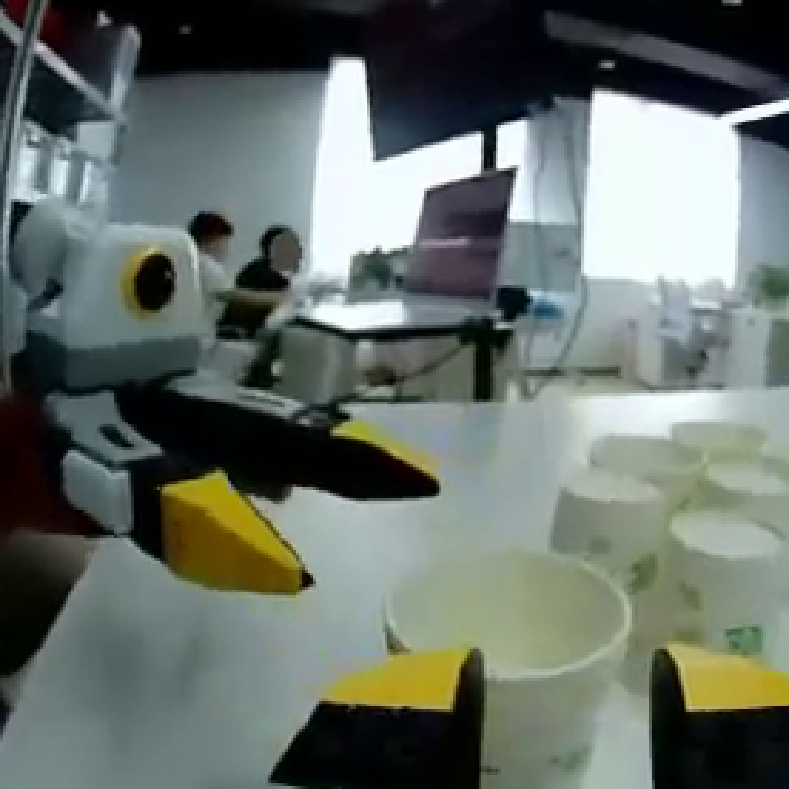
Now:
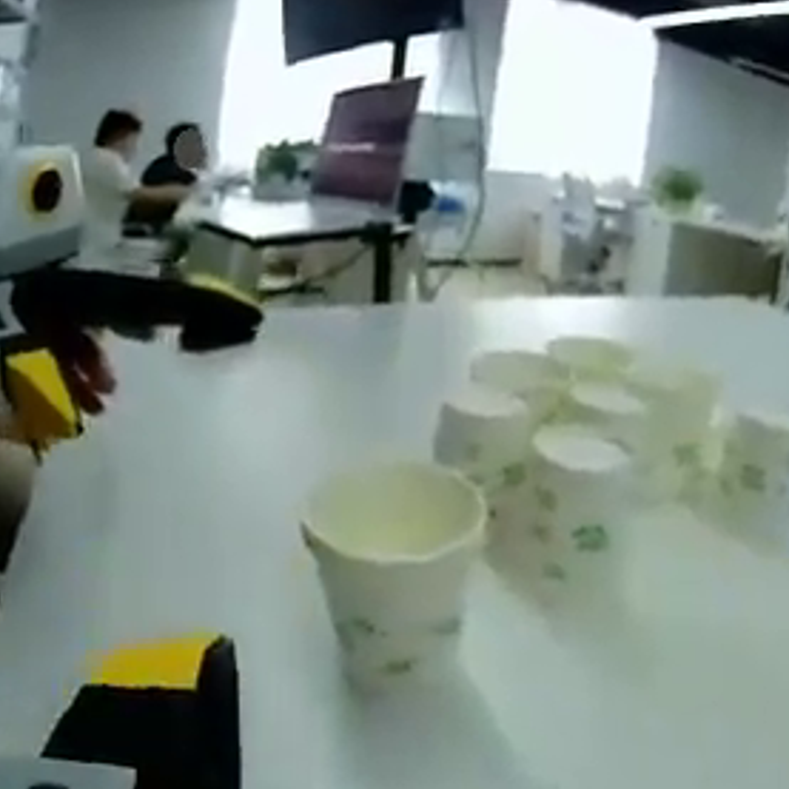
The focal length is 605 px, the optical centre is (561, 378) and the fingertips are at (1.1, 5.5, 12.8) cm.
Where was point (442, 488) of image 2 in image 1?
[572, 583]
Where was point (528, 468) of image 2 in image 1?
[662, 562]
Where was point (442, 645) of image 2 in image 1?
[563, 780]
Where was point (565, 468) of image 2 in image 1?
[712, 557]
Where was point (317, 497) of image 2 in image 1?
[405, 592]
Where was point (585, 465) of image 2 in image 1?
[733, 553]
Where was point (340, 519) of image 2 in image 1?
[438, 623]
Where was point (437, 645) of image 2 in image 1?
[556, 780]
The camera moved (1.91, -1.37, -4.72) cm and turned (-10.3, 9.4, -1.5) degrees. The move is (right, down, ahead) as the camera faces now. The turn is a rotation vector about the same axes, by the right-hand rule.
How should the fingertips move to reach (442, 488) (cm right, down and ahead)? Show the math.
Match in image 1: (572, 583)
Lens distortion: too large to triangulate
Depth ≈ 25.1 cm
Right of the camera ≈ -5.0 cm
Down from the camera ≈ 4.7 cm
From the fingertips = (right, down, depth) - fingertips = (-5.0, 4.7, 25.1) - (1.1, 5.5, 12.8) = (-6.1, -0.8, 12.3) cm
If I closed now, would that point be between the fingertips? no
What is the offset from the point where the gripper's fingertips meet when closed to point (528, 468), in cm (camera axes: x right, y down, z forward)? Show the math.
Match in image 1: (662, 562)
Lens distortion: too large to triangulate
Depth ≈ 30.9 cm
Right of the camera = (x - centre x) · depth / focal length = (528 - 561) · 30.9 / 605 = -1.7 cm
Down from the camera = (y - centre y) · depth / focal length = (468 - 378) · 30.9 / 605 = 4.6 cm
From the fingertips = (right, down, depth) - fingertips = (-1.7, 4.6, 30.9) - (1.1, 5.5, 12.8) = (-2.8, -0.9, 18.1) cm
If I closed now, would that point be between the fingertips? no
